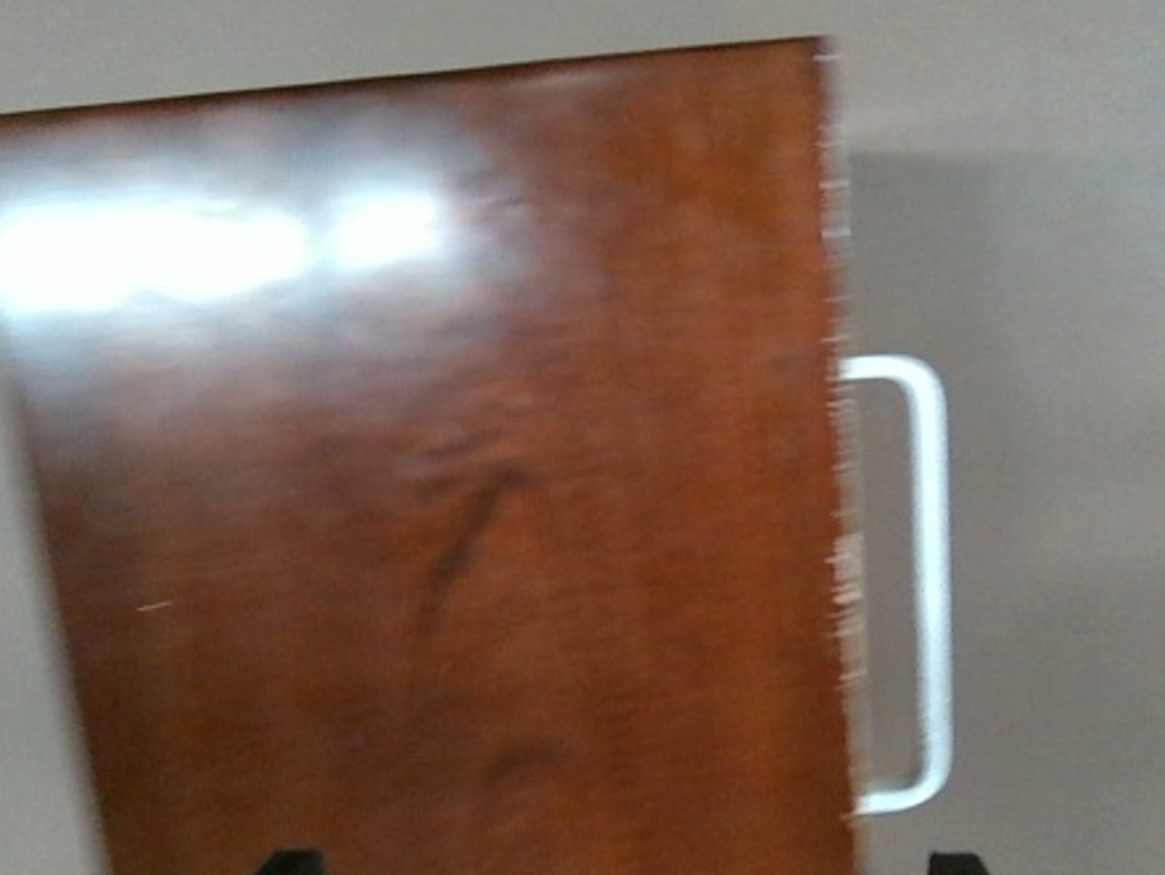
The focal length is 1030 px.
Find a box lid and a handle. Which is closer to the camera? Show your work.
Box lid: pixel (447, 561), depth ≈ 31.3 cm
Handle: pixel (931, 582), depth ≈ 52.1 cm
Depths: 31.3 < 52.1
Closer to the camera: box lid
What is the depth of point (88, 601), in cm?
32.6
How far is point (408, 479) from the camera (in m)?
0.309
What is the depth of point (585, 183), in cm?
28.8
